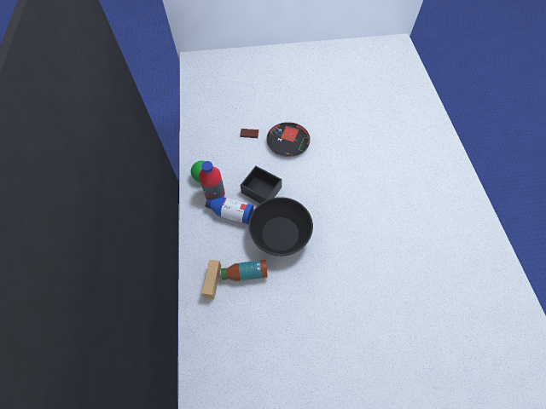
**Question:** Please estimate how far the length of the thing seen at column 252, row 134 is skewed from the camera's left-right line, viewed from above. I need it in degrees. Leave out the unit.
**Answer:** 5

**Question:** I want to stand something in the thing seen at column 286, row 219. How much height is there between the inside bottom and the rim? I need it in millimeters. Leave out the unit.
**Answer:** 57

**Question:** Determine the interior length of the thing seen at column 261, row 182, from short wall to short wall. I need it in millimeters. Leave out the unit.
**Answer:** 85

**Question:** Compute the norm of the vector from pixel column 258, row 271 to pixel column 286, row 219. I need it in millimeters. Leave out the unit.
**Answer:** 187

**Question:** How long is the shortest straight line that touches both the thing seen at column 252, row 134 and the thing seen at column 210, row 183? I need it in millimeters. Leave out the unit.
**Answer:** 199

